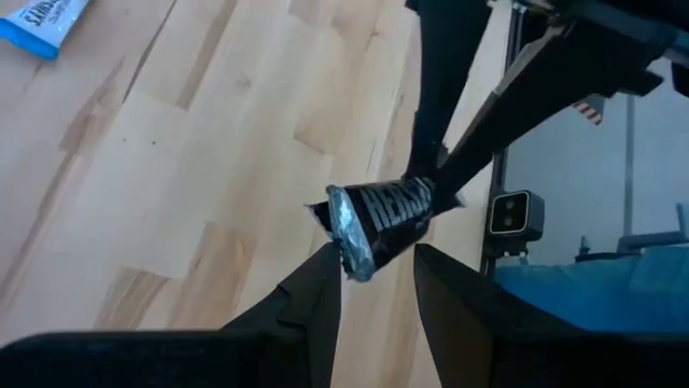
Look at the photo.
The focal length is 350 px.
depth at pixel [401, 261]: 335 millimeters
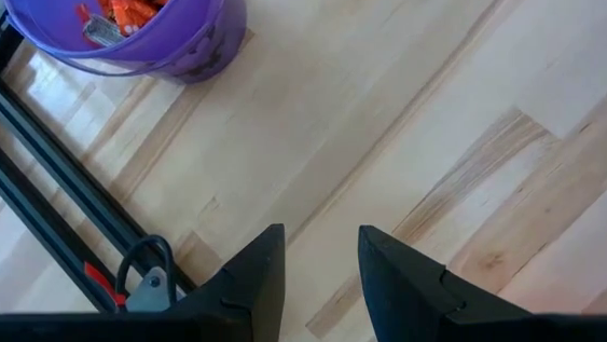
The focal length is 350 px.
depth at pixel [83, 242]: 327 millimeters
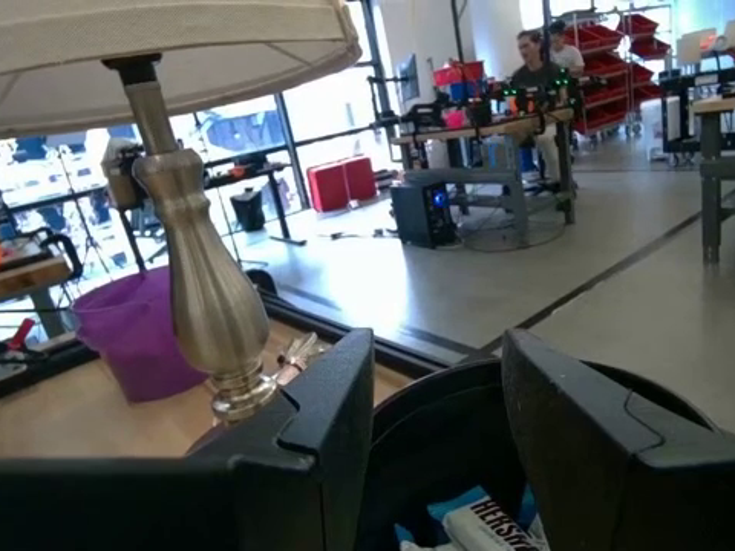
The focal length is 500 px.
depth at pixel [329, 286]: 3507 millimeters
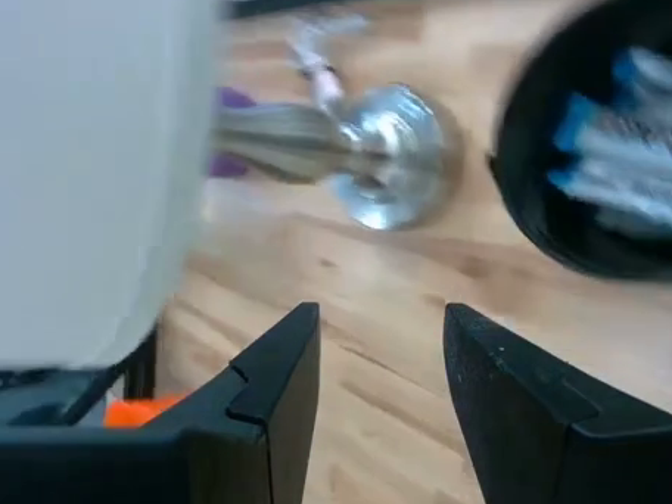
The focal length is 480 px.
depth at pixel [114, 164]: 172 millimeters
